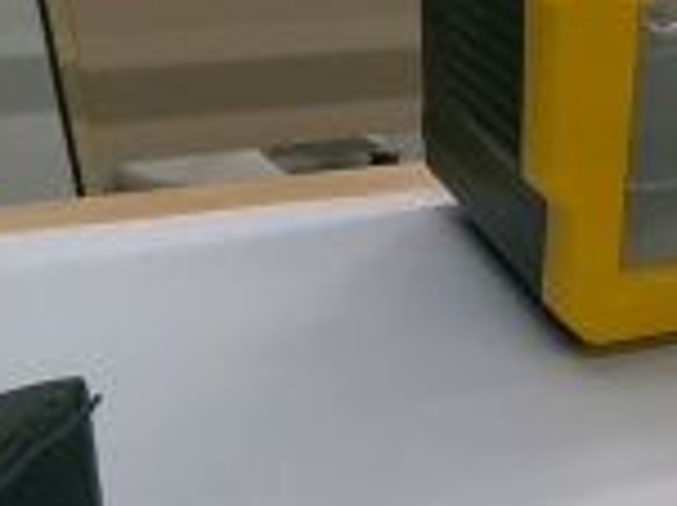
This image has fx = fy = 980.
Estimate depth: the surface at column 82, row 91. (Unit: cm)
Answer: 140 cm.
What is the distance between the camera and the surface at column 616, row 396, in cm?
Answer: 27 cm.
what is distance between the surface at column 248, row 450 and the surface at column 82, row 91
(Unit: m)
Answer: 1.21 m.
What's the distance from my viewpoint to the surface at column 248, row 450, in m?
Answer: 0.26 m.
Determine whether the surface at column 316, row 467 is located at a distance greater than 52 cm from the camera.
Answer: No.
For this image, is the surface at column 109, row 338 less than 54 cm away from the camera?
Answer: Yes.
